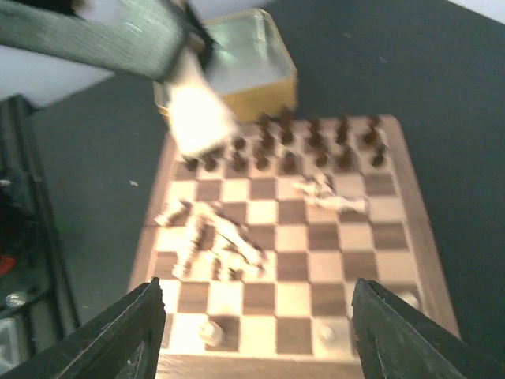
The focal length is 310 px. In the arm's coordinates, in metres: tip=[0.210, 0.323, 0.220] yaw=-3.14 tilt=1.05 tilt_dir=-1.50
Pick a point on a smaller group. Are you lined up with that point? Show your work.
Smaller group: pixel (332, 197)
Going straight down, the gripper lands at: (283, 360)
Offset right in the image ≈ 0.057 m
Offset up in the image ≈ 0.140 m
Image right, in the arm's axes = (cos(yaw), sin(yaw)) = (cos(-3.14), sin(-3.14)) = (-1.000, -0.002)
Image up, in the arm's axes = (-sin(yaw), cos(yaw)) = (0.002, -1.000)
Move = offset right × image right + offset up × image up = 0.057 × (-1.000, -0.002) + 0.140 × (0.002, -1.000) = (-0.057, -0.140) m
New position = tip + move = (0.210, 0.323) + (-0.057, -0.140) = (0.153, 0.183) m
Distance to move = √((-0.057)² + (-0.140)²) = 0.151 m
Lined up (within 0.02 m)? 0.151 ≥ 0.02, so no
